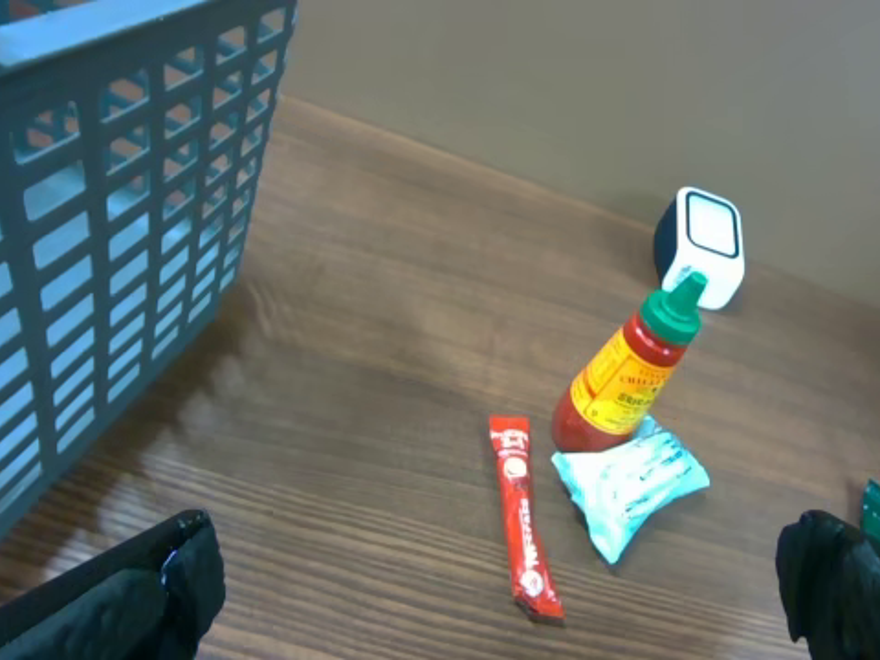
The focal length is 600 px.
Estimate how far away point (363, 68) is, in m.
0.694
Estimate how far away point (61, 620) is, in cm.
6.3
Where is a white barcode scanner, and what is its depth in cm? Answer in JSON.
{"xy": [697, 235], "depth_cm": 68.4}
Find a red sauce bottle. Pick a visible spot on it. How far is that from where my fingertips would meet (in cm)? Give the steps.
Where the fingertips would meet: at (502, 542), depth ≈ 9.5 cm
Red sauce bottle: at (607, 400), depth ≈ 43.8 cm
Forward = object depth - fingertip depth = 43.8 - 9.5 = 34.3 cm
Right of the fingertips ≈ 7.4 cm
Down from the fingertips ≈ 1.7 cm
Distance = √(forward² + right² + down²) = √(34.3² + 7.4² + 1.7²) = 35.1 cm
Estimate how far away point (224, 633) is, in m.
0.316
